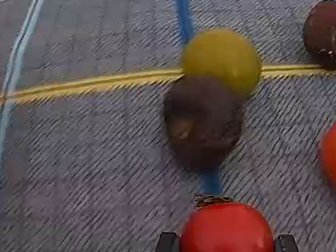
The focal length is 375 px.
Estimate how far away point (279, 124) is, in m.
0.176
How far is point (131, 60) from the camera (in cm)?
19.4
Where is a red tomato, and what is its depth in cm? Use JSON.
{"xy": [227, 247], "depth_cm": 10.7}
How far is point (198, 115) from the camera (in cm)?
13.8
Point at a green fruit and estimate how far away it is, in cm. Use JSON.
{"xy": [222, 59], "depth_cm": 15.6}
